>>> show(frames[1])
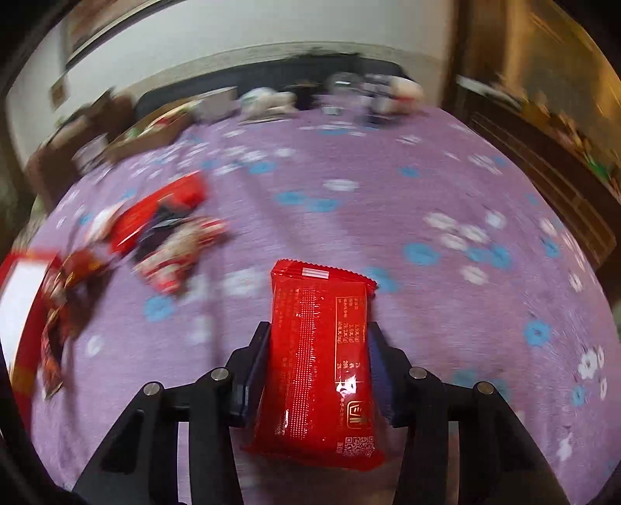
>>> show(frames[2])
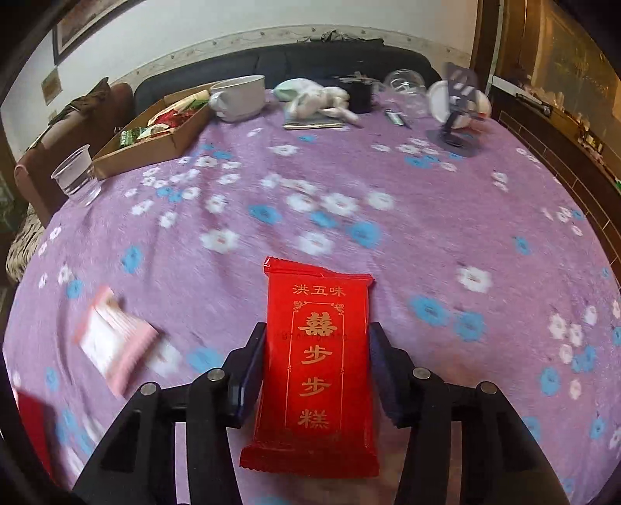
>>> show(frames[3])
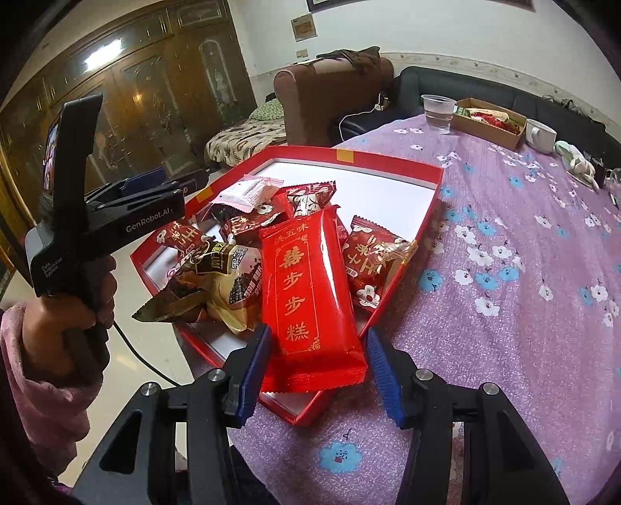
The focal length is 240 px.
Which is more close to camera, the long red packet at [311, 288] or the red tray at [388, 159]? The long red packet is the nearer one.
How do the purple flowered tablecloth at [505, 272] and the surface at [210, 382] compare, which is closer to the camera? That would be the surface at [210, 382].
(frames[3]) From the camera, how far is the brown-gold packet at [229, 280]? Maybe 5.8in.
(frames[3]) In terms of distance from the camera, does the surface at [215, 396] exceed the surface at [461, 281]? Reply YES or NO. NO
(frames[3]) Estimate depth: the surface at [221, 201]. 8.8in, roughly.
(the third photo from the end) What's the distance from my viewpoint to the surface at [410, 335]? Looks like 4.9in.
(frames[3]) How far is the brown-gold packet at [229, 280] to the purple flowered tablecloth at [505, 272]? I get 8.7in.
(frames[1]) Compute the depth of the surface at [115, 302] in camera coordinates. The surface at [115, 302] sits about 5.3in away.
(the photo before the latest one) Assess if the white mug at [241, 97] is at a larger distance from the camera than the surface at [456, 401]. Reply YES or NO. YES
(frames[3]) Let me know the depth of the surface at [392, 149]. I'd estimate 13.0in.
